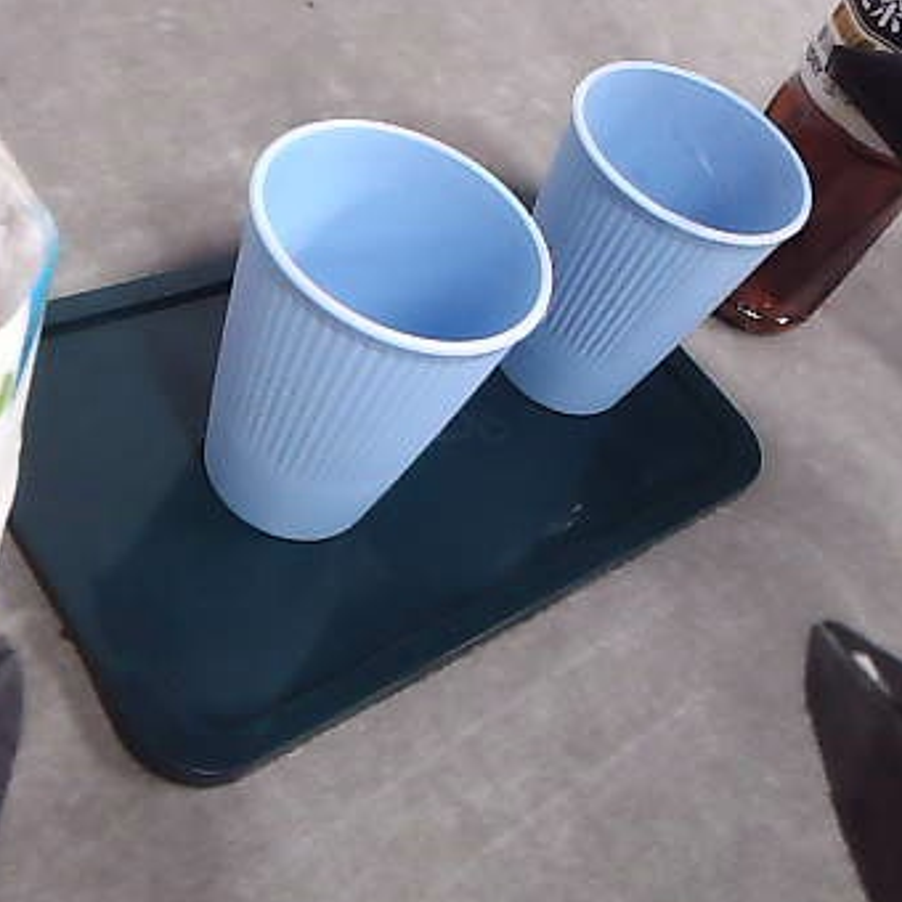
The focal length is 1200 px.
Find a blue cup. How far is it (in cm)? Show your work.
Position in the image: (393, 269)
Opposite edges: (347, 527), (418, 136)
Size in the image = √((418 - 347)² + (527 - 136)²) = 397 px
Physical size ≈ 11.9 cm
Depth = focal length · physical size / size in the image = 1200 · 11.9 / 397 = 36.0 cm
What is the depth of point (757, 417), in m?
0.494
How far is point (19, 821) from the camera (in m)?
0.298
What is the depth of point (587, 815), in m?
0.353
